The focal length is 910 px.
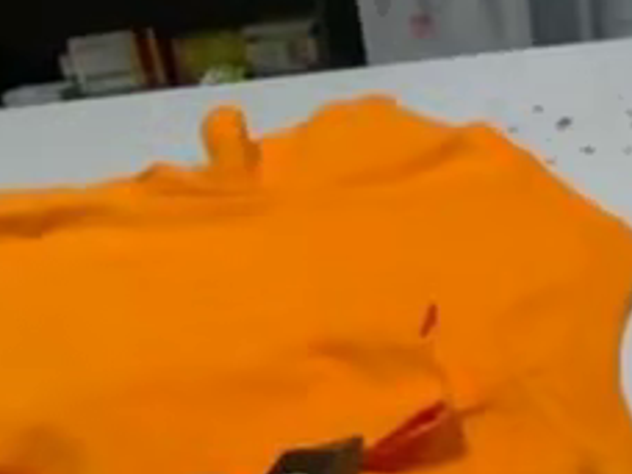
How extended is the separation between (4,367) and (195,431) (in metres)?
0.104

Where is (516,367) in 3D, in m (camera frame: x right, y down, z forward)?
(0.068, 0.044, 0.300)

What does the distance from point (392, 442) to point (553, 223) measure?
0.149 meters

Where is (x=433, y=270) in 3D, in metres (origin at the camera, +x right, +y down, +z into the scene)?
(0.049, 0.014, 0.373)

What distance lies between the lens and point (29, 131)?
663 millimetres

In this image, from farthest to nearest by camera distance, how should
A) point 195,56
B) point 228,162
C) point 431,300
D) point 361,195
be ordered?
point 195,56 > point 228,162 > point 361,195 > point 431,300

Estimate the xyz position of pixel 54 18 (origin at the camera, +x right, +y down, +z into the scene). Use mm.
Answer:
(-556, -477, 2128)

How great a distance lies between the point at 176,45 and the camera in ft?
6.619

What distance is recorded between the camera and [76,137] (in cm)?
63.1

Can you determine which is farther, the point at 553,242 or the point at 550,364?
the point at 553,242

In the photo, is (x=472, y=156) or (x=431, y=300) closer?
(x=431, y=300)

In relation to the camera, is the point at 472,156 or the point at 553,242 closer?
the point at 553,242

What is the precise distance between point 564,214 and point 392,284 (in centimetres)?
8.3

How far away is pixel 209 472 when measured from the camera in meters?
0.289

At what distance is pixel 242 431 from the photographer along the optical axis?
0.305m

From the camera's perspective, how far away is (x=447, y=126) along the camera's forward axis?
1.624 feet

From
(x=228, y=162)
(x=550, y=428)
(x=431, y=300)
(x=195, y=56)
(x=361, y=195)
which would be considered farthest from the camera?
(x=195, y=56)

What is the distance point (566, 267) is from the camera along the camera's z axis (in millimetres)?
350

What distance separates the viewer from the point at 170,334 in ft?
1.224

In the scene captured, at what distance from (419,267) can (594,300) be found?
8.1 centimetres

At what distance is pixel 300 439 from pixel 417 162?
20.9cm

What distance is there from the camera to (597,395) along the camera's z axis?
0.276 metres
